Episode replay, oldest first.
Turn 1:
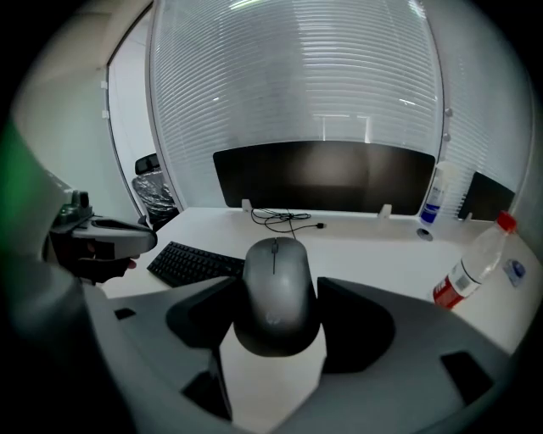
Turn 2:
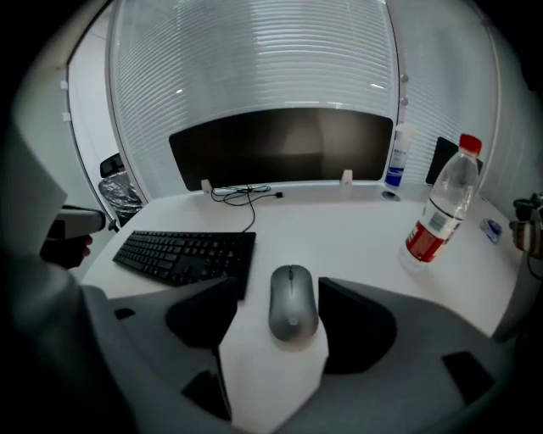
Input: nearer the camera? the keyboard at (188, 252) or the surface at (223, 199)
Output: Should be the keyboard at (188, 252).
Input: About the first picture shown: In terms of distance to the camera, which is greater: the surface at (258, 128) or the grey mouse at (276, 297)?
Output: Looks like the surface at (258, 128).
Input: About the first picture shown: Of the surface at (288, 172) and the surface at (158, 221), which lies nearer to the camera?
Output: It looks like the surface at (288, 172) is nearer.
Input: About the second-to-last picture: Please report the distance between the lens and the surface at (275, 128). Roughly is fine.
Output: Close to 38 cm.
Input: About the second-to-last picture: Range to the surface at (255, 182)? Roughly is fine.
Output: 45 cm or so.
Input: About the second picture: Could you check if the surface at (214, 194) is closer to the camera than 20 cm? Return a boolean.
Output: false
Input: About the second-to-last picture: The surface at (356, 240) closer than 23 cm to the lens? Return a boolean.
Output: false
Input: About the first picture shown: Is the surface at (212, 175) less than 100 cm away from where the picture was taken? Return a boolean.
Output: true
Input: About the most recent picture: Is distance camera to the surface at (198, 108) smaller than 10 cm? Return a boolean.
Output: false
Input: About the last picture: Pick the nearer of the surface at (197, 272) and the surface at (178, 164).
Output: The closer one is the surface at (197, 272).
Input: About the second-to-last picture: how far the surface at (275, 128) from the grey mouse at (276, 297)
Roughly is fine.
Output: approx 46 cm
